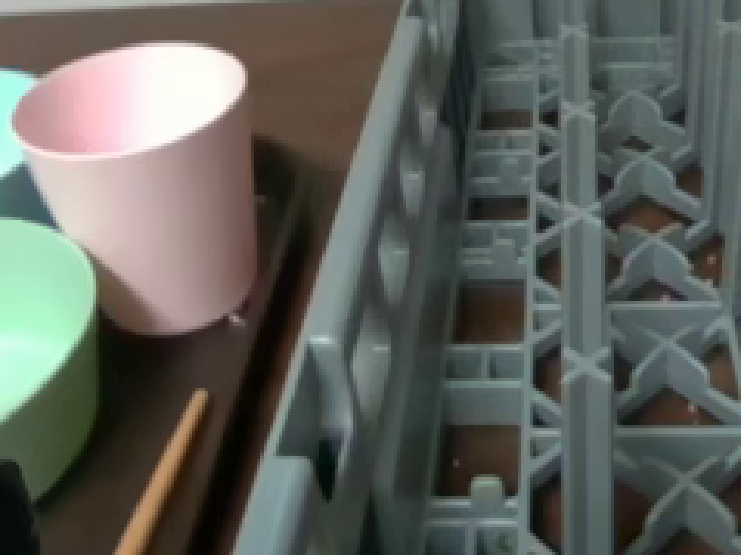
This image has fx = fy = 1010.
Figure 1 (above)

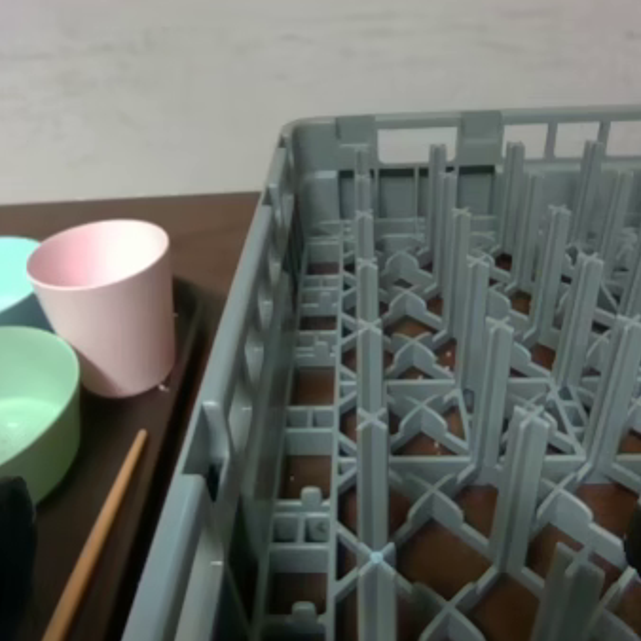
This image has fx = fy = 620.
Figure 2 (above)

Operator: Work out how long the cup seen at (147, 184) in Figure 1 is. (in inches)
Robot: 4.0 inches
